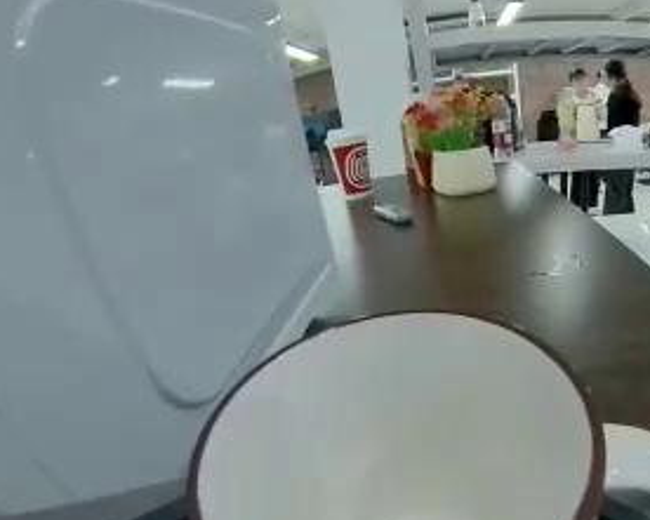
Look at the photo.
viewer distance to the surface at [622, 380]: 12.7 centimeters
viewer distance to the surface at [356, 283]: 32.2 centimeters
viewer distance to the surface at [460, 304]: 23.9 centimeters
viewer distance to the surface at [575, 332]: 17.2 centimeters
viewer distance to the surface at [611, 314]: 17.7 centimeters
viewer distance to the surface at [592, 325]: 17.2 centimeters
